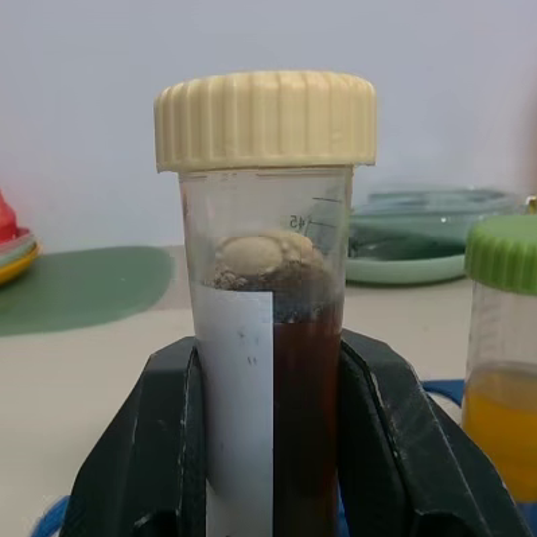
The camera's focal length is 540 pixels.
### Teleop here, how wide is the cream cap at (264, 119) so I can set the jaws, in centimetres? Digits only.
1.2

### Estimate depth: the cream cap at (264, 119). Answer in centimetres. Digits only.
6.9

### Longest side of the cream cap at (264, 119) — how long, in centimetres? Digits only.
3.2

